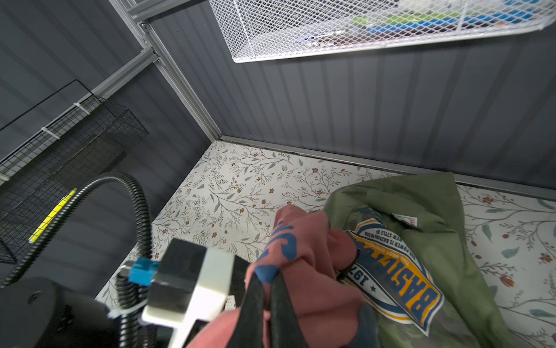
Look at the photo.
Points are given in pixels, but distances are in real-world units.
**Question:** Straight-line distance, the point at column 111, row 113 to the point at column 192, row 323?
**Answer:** 65 centimetres.

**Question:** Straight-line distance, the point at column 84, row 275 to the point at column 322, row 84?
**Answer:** 88 centimetres.

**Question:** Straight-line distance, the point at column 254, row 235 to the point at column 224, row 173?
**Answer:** 28 centimetres.

